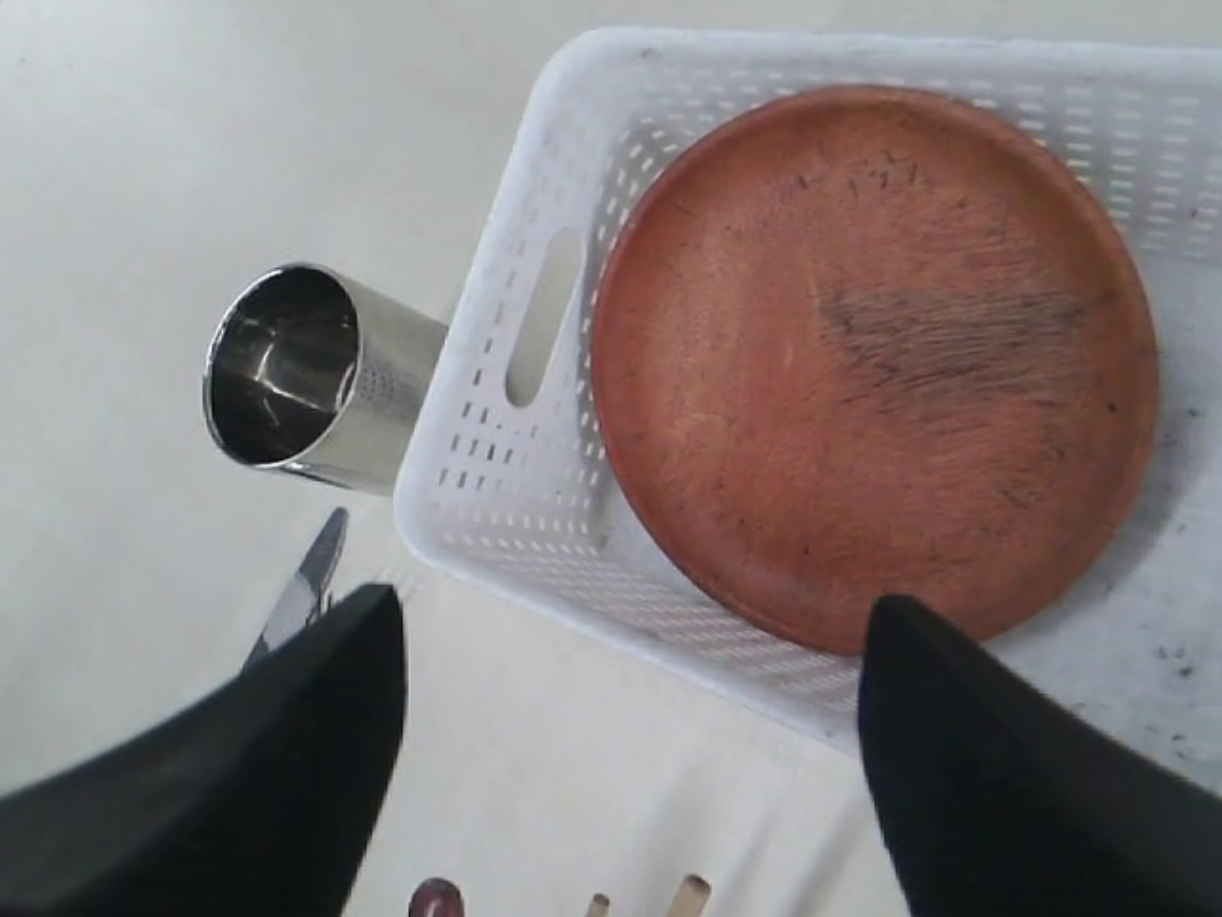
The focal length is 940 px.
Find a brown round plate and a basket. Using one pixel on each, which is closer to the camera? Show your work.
Brown round plate: at (875, 363), depth: about 24.7 cm
Basket: at (506, 497), depth: about 27.5 cm
Comparison: 24.7 < 27.5
Answer: brown round plate
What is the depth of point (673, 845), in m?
0.283
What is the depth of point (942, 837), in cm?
6.7
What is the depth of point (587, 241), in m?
0.280
